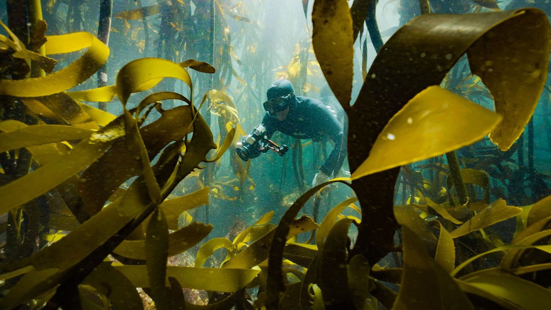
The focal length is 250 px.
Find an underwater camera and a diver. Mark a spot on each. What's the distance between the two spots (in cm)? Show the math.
Underwater camera: at (258, 144), depth ≈ 139.5 cm
Diver: at (296, 127), depth ≈ 165.7 cm
Difference across the image ≈ 26.7 cm
Depth difference = 165.7 - 139.5 = 26.2 cm
Straight-line distance = √(difference across the image² + depth difference²) = √(26.7² + 26.2²) = 37.4 cm
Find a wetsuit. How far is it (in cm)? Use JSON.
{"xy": [310, 128], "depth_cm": 168.8}
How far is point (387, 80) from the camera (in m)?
0.377
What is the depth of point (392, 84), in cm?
37.5
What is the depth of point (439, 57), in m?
0.361
